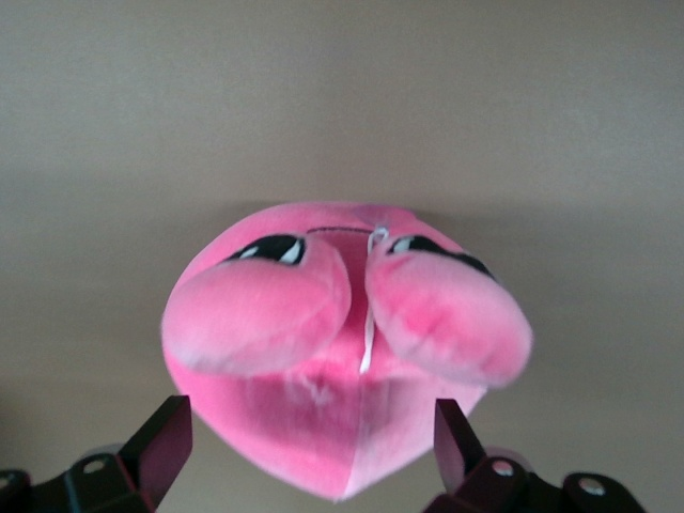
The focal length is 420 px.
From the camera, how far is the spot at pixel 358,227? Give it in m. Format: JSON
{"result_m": 0.235}
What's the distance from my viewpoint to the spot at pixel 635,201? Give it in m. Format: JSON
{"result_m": 0.277}
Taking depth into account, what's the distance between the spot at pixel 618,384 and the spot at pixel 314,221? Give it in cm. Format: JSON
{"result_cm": 26.3}
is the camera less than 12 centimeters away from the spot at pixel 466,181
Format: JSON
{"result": false}
